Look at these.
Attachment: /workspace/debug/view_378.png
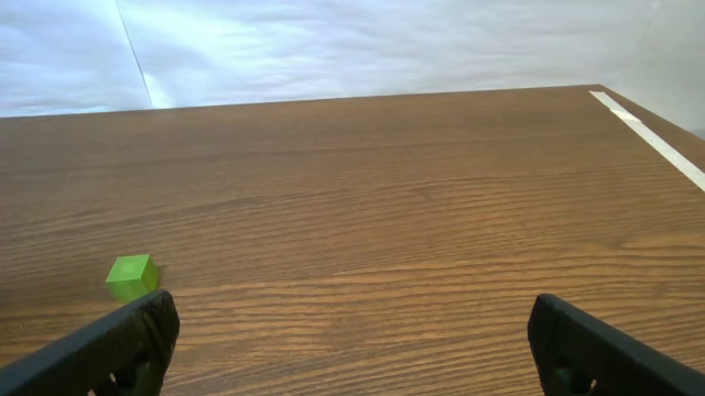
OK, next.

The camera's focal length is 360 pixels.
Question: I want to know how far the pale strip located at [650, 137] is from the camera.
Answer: The camera is 50.4 cm from the pale strip located at [650, 137].

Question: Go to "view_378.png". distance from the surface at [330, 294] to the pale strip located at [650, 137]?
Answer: Straight line: 51.4 cm.

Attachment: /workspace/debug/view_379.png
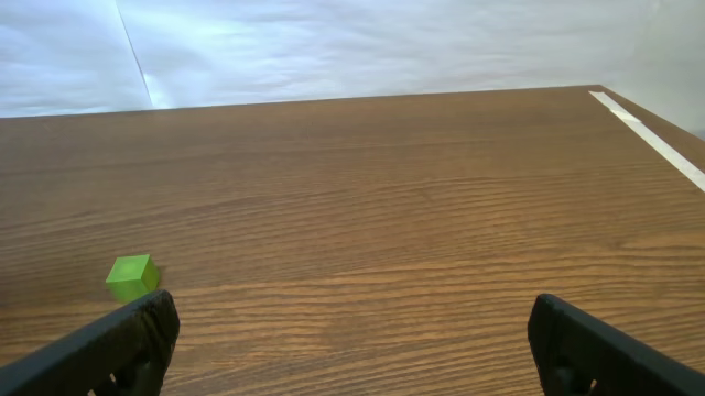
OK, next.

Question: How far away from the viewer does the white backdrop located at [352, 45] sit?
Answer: Approximately 56.0 cm.

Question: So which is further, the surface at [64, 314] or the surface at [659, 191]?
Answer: The surface at [659, 191] is further away.

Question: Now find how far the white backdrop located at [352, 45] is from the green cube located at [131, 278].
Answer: Looks like 44.8 cm.

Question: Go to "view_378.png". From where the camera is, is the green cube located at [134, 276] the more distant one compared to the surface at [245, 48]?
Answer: no

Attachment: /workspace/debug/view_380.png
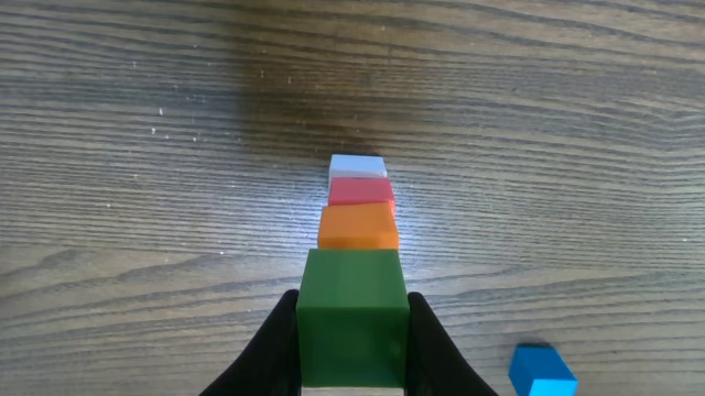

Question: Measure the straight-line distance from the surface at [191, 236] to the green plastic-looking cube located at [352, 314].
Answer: About 14.5 cm apart.

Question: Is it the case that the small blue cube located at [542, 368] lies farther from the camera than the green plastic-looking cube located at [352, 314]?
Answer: yes

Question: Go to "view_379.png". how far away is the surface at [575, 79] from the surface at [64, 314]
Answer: Estimated: 79.7 cm.

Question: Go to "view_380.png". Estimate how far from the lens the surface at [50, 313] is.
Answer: 21.9 cm, roughly.

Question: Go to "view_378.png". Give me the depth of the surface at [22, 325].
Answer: It's 27.4 cm away.

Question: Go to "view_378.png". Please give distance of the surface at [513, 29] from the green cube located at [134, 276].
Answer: About 62.5 cm, straight-line.

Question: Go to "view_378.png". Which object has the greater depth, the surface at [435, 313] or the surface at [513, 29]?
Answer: The surface at [513, 29].

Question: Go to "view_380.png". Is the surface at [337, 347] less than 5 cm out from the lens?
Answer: no

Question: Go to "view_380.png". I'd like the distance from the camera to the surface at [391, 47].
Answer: The camera is 16.6 cm from the surface at [391, 47].

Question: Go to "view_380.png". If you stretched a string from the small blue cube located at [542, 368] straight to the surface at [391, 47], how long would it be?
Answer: About 20.3 cm, straight-line.

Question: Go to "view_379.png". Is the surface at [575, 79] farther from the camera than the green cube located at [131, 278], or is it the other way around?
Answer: Looks like the surface at [575, 79].

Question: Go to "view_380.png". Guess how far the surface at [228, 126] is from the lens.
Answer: It's 17.8 cm away.

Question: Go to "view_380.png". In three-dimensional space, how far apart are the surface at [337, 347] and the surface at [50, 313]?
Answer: Around 22.6 cm, point to point.

